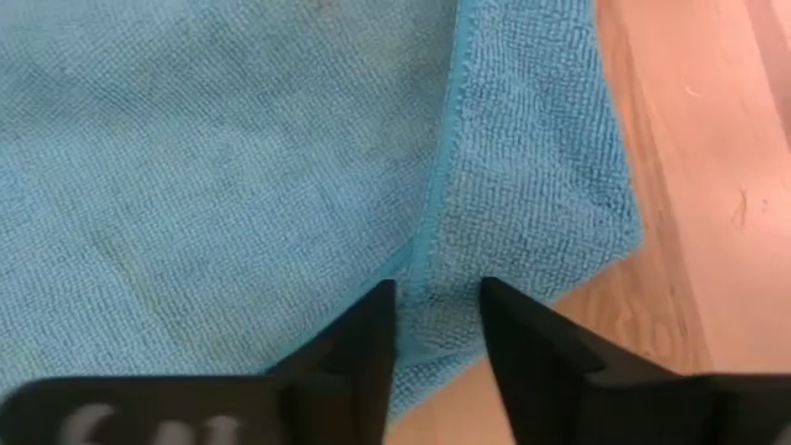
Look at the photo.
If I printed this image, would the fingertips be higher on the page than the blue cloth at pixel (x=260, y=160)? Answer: No.
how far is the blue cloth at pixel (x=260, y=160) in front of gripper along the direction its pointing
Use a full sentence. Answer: Along the tool axis, the blue cloth at pixel (x=260, y=160) sits beyond the tool tip by 0.03 m.
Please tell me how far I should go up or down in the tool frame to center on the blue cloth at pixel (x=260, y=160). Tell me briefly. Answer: It's 0.03 m up in the gripper's frame.
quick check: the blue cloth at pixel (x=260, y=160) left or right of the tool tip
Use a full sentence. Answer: To center on the blue cloth at pixel (x=260, y=160), the arm must translate left.
